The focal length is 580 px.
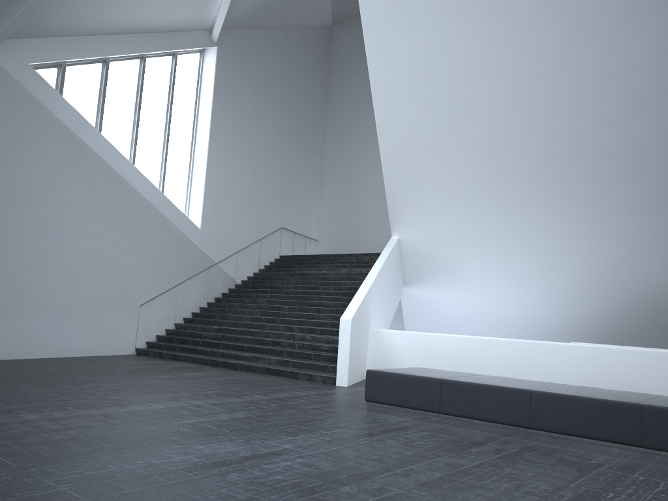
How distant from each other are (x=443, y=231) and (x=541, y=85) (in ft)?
17.9

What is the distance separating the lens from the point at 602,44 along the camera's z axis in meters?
9.30

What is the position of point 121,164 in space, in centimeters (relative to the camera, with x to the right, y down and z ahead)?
(-534, -216, 1454)

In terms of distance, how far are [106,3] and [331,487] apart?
1204 centimetres

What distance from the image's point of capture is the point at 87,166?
13518 millimetres

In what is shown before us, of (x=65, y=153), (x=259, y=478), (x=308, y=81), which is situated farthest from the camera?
(x=308, y=81)

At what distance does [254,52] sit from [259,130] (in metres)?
2.72

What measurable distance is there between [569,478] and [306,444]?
7.84ft

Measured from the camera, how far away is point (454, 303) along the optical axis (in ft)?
56.8

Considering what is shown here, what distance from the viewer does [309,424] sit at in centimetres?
673

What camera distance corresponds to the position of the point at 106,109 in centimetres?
1486

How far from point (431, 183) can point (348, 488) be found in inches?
423

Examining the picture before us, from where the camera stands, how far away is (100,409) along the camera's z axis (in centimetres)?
681

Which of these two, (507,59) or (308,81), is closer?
(507,59)

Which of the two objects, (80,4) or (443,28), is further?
(80,4)

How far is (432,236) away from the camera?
15.7 m

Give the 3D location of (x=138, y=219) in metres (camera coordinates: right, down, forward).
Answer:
(-5.11, -0.81, 15.13)

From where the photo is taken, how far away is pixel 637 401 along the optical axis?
617 cm

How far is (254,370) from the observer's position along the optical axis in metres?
12.3

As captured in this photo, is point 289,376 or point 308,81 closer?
point 289,376

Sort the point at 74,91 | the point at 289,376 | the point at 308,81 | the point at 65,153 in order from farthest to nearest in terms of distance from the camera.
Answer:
the point at 308,81 → the point at 74,91 → the point at 65,153 → the point at 289,376

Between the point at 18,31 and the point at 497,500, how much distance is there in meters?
12.2

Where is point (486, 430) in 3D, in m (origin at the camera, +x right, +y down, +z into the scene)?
(1.83, 2.16, 6.93)
